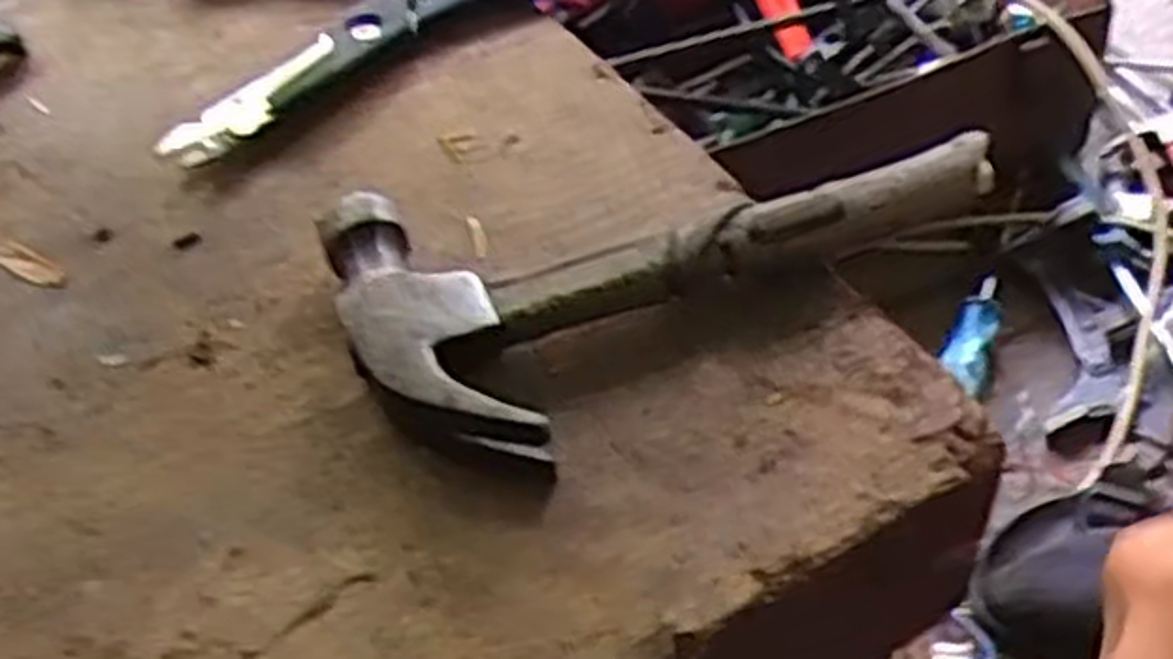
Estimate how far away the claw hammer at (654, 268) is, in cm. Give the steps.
Opposite edges: (321, 251), (991, 188)
Actual size across the view ≈ 20.6 cm
Size in pixels = sqrt((991 - 321)^2 + (251 - 188)^2) = 673 px
Focal length ≈ 1270 px
Depth = focal length * actual size / size in pixels = 1270 * 20.6 / 673 = 38.9 cm
